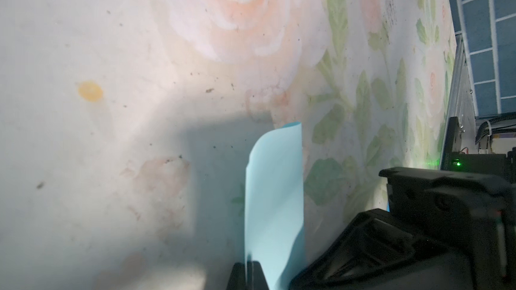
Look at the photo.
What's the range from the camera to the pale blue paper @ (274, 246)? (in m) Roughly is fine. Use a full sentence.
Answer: The distance from the camera to the pale blue paper @ (274, 246) is 0.11 meters.
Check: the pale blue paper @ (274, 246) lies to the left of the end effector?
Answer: No
